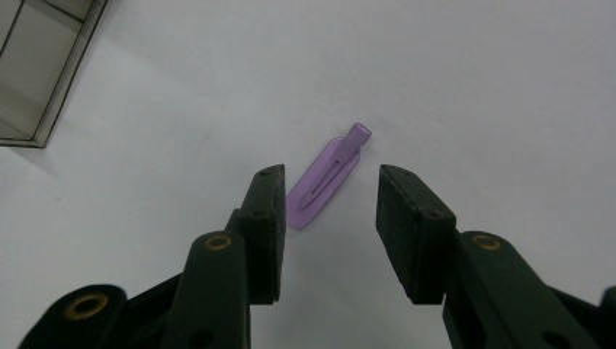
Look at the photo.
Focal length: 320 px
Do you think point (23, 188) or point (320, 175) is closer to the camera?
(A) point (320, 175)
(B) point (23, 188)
(A)

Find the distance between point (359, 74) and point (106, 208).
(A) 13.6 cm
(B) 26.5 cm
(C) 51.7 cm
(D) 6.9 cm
(A)

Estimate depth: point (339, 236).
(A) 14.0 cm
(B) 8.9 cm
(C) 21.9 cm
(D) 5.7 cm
(A)

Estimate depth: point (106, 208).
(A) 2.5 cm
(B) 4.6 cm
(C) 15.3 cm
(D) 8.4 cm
(C)

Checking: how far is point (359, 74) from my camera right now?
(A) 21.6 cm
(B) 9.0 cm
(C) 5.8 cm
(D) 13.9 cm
(D)

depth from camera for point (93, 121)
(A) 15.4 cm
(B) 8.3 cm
(A)

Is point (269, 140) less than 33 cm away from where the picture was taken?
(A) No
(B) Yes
(B)

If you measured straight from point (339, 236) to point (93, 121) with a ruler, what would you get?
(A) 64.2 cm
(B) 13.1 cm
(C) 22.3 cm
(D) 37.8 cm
(B)

